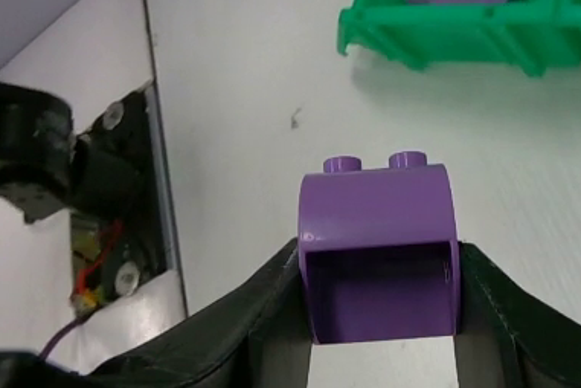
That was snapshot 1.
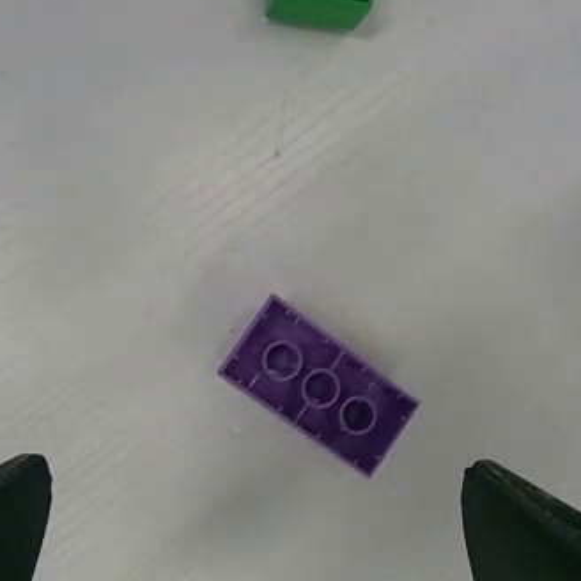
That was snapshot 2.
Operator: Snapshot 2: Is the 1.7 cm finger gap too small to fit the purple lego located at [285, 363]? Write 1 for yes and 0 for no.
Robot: 1
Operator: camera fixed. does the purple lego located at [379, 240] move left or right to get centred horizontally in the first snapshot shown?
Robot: left
